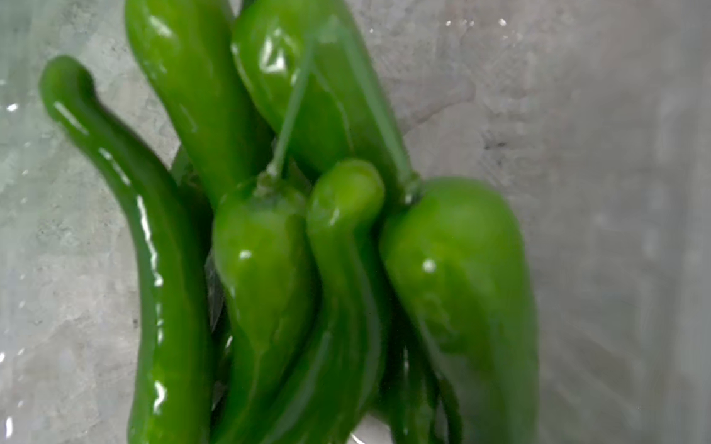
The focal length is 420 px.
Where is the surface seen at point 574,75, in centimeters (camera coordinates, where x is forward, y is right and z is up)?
(11.9, 5.4, 3.4)

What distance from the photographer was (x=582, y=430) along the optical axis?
4.52 inches

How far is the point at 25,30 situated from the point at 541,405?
0.221 meters

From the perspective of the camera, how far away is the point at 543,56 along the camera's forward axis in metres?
0.120

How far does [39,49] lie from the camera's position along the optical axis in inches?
6.18

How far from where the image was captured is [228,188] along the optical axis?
0.292 ft

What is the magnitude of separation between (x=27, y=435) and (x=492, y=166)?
199 mm

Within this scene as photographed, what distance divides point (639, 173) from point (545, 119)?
0.024m

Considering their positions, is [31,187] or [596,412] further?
[31,187]

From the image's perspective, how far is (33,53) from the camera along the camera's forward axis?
6.20 inches

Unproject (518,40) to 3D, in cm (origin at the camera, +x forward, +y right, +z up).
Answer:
(12.2, 4.1, 4.4)

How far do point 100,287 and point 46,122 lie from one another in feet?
0.219

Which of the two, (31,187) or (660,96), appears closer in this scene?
(660,96)

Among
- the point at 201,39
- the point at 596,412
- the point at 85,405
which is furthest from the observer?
the point at 85,405

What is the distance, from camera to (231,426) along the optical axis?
0.312 feet

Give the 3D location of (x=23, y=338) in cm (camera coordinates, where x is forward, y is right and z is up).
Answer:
(15.5, -13.8, -4.5)

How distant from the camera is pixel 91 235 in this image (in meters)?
0.149

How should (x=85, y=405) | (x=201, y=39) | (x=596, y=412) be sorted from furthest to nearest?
(x=85, y=405) → (x=596, y=412) → (x=201, y=39)

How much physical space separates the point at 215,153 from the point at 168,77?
0.016m

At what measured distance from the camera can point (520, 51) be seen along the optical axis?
0.122 meters

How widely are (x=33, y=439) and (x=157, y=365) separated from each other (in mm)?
119

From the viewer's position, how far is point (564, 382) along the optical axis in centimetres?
11.6

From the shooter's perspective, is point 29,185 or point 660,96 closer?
point 660,96
